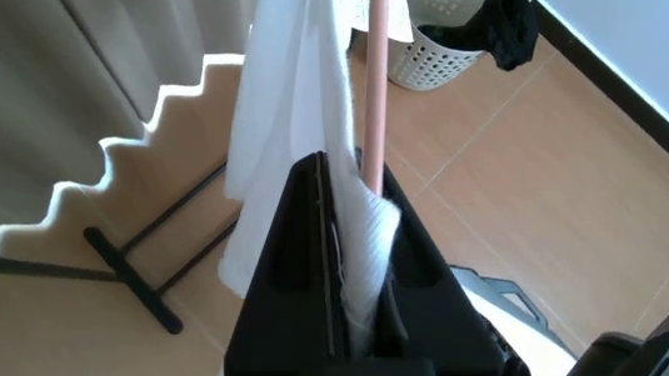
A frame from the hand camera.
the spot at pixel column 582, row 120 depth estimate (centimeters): 160
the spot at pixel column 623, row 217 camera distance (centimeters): 153
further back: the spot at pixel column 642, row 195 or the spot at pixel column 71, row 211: spot at pixel column 642, row 195
